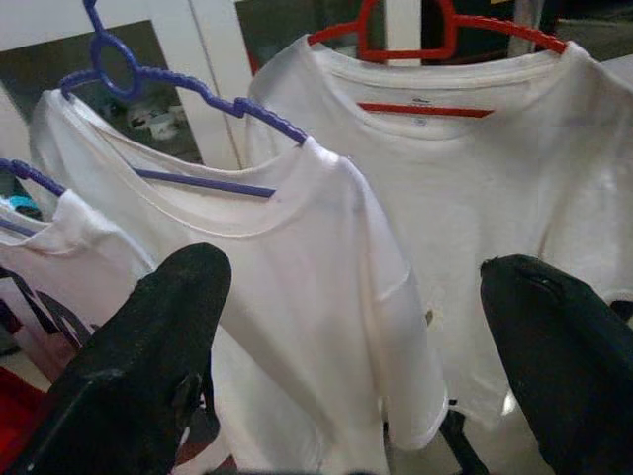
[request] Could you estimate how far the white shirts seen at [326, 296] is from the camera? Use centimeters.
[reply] Close to 31.9 centimeters.
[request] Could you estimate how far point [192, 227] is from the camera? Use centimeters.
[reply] Close to 33.2 centimeters.
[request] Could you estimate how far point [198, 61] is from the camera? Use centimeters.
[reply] Close to 67.8 centimeters.
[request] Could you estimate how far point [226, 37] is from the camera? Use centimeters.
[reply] Close to 66.4 centimeters.
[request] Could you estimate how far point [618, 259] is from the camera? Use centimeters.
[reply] Close to 36.4 centimeters.
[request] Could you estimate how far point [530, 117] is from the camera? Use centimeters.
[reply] Close to 32.4 centimeters.
